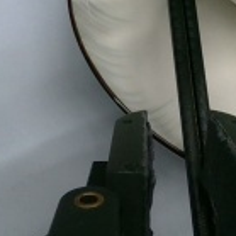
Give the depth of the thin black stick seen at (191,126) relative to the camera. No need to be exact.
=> 106 mm
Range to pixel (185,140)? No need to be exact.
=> 105 mm
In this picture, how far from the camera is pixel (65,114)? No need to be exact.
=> 162 mm
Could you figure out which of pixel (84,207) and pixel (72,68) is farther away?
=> Pixel (72,68)
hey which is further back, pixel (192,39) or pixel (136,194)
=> Pixel (192,39)
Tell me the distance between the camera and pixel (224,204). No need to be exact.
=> 78 mm
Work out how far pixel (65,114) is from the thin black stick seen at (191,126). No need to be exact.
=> 71 mm
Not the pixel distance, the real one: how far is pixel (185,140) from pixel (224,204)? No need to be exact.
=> 30 mm
